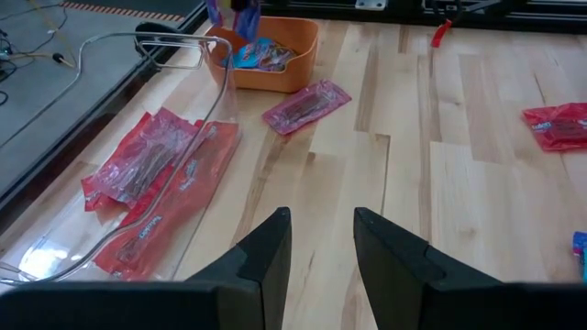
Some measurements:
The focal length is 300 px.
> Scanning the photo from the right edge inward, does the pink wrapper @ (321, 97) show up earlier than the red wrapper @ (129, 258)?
yes
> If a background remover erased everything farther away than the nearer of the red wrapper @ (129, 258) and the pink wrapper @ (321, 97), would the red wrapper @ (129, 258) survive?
yes
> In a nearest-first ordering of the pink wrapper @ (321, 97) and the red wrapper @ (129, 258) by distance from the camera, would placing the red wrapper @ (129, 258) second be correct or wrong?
wrong
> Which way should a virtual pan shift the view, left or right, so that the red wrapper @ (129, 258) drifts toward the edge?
right
